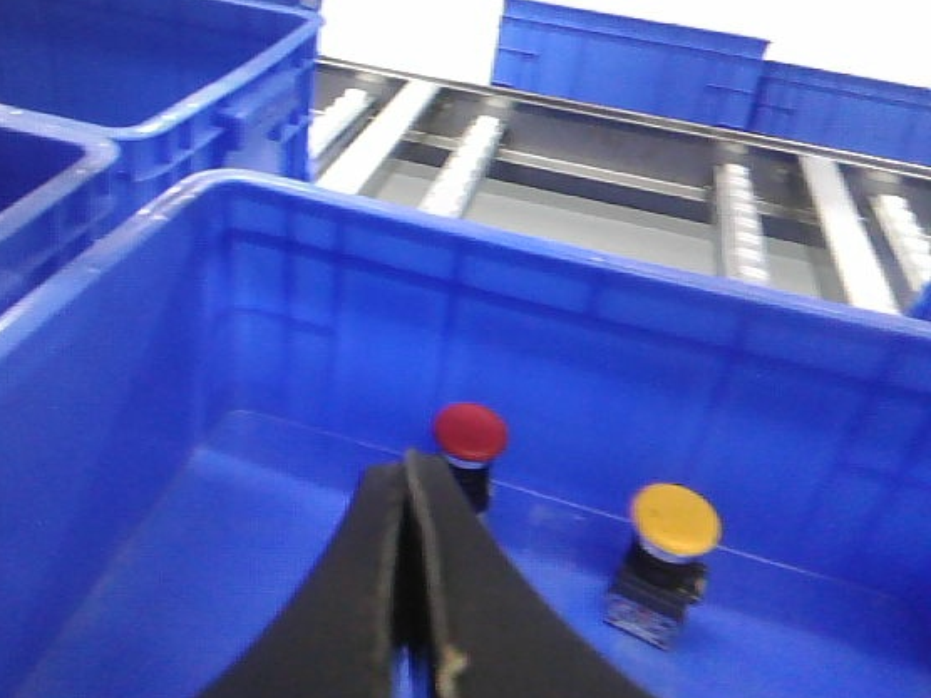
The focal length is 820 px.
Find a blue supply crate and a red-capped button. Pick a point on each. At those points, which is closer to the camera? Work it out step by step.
Blue supply crate: at (647, 66), depth ≈ 136.8 cm
Red-capped button: at (471, 432), depth ≈ 41.2 cm
Depths: 41.2 < 136.8
Closer: red-capped button
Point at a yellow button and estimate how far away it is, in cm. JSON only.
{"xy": [672, 516], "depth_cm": 37.7}
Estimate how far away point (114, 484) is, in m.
0.40
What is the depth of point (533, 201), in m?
1.02
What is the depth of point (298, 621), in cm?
7.6
